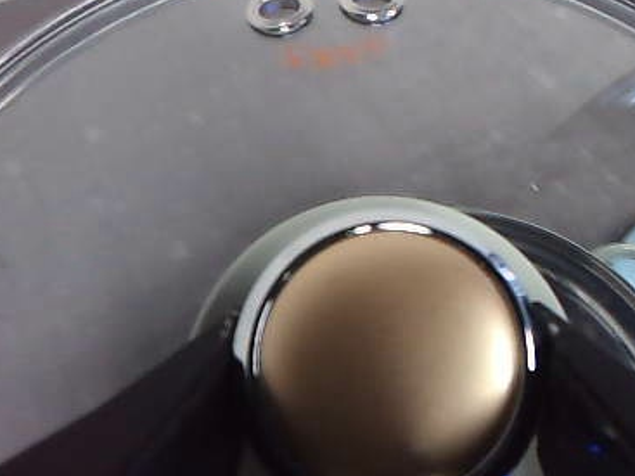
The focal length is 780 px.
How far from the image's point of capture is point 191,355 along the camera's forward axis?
114 mm

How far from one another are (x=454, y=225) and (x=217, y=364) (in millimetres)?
39

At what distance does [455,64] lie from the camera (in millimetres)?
524

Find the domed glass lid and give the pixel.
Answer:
[132, 173]

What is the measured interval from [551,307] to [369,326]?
0.033 metres

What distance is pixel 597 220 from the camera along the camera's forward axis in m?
0.545

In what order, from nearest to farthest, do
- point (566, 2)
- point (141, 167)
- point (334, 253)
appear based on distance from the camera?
point (334, 253), point (566, 2), point (141, 167)

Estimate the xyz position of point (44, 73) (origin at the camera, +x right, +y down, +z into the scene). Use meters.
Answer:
(-0.069, -0.042, 0.205)

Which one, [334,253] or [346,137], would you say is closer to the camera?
[334,253]

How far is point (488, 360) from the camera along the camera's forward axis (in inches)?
4.17

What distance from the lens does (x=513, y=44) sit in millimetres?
519

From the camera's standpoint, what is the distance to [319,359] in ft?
0.355

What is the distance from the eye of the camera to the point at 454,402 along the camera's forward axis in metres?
0.105

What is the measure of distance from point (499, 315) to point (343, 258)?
0.023 meters

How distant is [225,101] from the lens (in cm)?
52.3

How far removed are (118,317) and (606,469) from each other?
489mm

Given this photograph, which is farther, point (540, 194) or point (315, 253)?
point (540, 194)

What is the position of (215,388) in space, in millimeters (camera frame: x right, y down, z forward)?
(-13, 20, 109)
